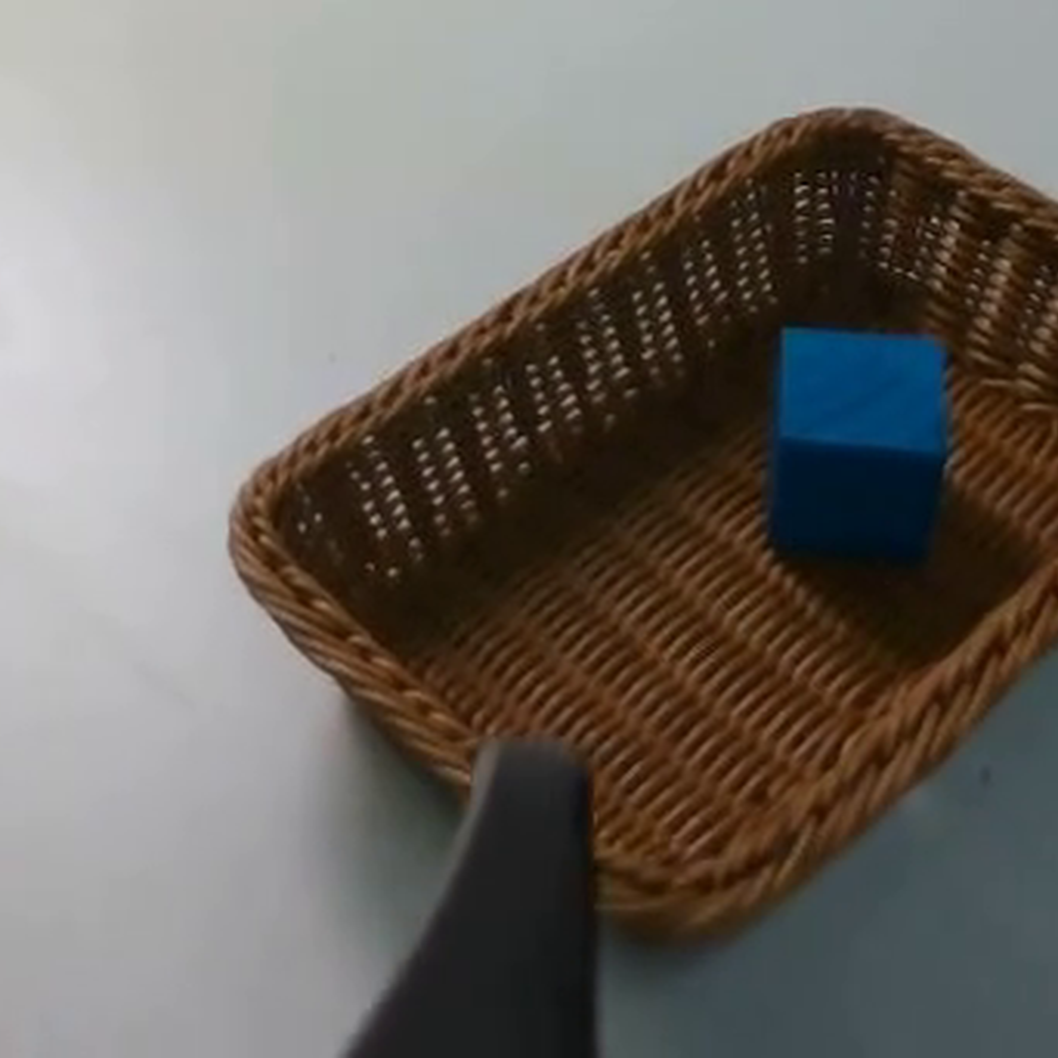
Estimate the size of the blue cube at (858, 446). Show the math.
Real size: about 7.2 cm
Edges: (851, 558), (866, 336)
Apparent size = sqrt((866 - 851)^2 + (558 - 336)^2) = 223 px
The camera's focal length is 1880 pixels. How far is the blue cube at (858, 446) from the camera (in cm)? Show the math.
Depth = focal length * real size / apparent size = 1880 * 7.2 / 223 = 60.7 cm
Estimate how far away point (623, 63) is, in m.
0.815
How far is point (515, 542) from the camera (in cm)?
61.9
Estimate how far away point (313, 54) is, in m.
0.824
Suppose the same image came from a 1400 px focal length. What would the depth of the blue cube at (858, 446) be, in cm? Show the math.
Depth = focal length * real size / apparent size = 1400 * 7.2 / 223 = 45.2 cm
